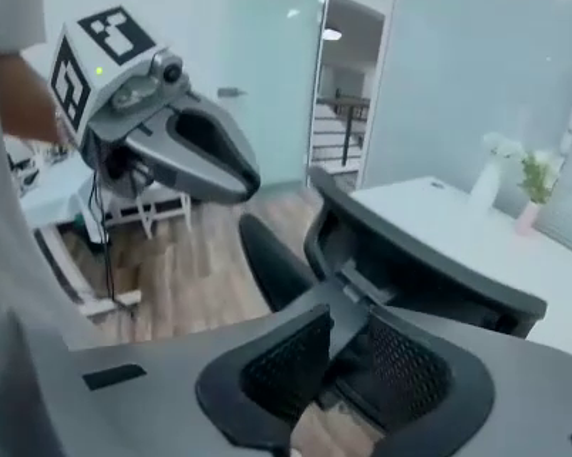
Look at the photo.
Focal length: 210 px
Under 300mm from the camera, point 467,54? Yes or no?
no

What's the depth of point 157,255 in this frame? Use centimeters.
Depth: 146.2cm.

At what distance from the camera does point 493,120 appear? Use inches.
Looks like 21.4in.

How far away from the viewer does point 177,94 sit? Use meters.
I'd estimate 0.172m.

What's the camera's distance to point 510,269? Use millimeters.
It's 361mm away.

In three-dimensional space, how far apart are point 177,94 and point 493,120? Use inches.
Roughly 41.8in in a straight line.

